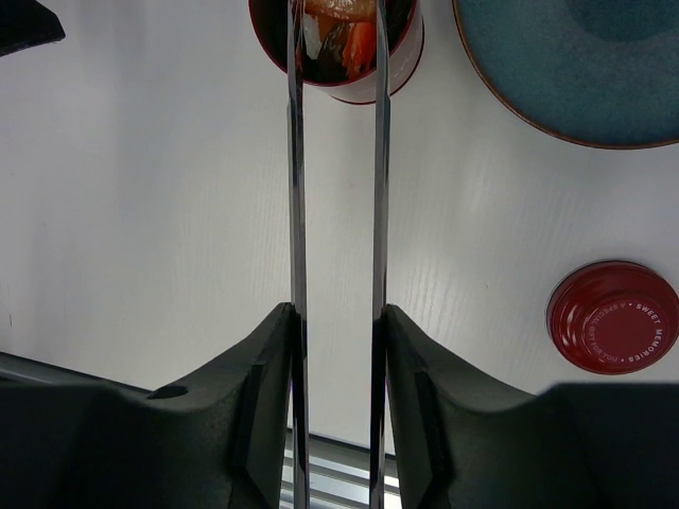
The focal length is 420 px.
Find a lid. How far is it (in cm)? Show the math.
Location: (613, 310)
Endpoints: (613, 261), (613, 373)
Size in the image = 373 - 261 = 112 px
Physical size: about 8.0 cm
Depth = focal length * physical size / size in the image = 420 * 8.0 / 112 = 30.0 cm
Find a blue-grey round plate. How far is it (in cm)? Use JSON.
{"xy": [586, 69], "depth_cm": 25.7}
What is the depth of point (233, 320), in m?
0.373
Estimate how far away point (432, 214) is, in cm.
31.3
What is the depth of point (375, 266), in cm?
32.8
